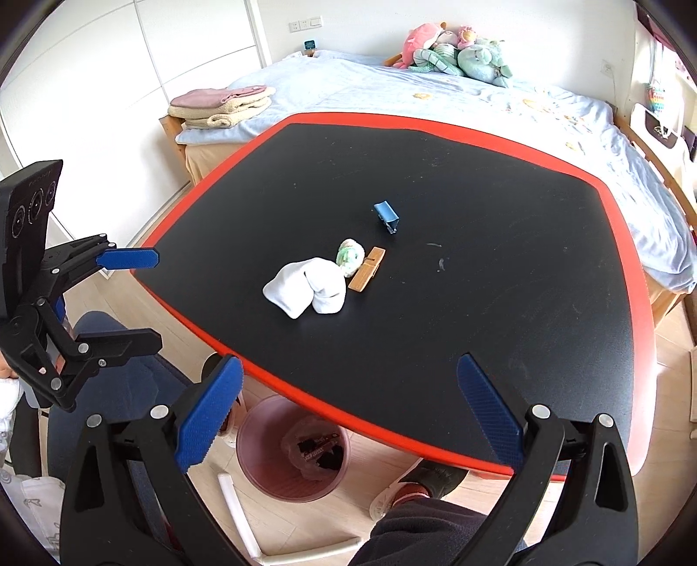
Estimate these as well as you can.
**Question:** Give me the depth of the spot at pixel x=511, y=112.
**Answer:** 63.3 centimeters

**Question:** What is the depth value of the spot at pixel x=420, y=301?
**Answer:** 22.8 centimeters

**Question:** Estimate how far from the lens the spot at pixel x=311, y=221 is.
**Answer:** 30.4 centimeters

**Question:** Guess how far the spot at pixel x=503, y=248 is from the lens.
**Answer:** 24.9 centimeters

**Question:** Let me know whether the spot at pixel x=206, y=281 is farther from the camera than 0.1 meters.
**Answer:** Yep

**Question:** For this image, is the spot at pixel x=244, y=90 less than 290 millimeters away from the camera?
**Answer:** Nope

